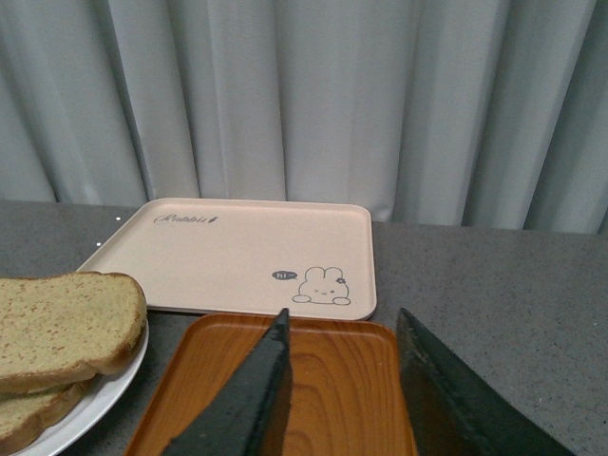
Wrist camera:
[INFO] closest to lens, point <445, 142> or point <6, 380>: Point <6, 380>
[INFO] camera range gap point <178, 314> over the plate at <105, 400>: 13 cm
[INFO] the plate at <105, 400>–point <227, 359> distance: 11 cm
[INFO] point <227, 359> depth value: 37 cm
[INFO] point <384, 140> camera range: 55 cm
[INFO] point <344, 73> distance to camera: 51 cm
